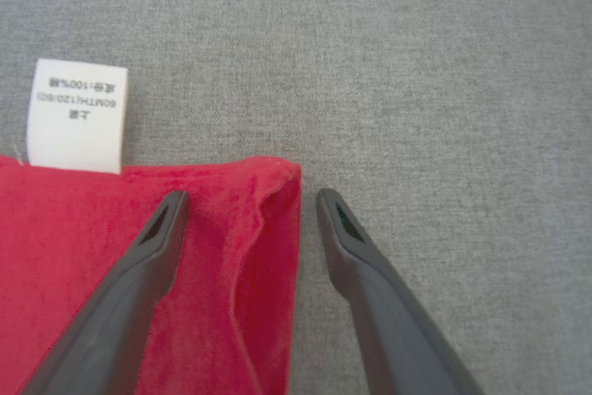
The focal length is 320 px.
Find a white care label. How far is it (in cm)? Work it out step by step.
Pixel: (79, 97)
Endpoints: (72, 169), (81, 62)
Apparent size = √((81 - 72)² + (169 - 62)²) = 107 px
Actual size ≈ 3.3 cm
Distance from the camera = focal length · actual size / apparent size = 320 · 3.3 / 107 = 9.9 cm
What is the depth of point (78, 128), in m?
0.098
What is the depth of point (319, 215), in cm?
10.0
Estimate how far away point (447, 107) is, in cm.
11.3
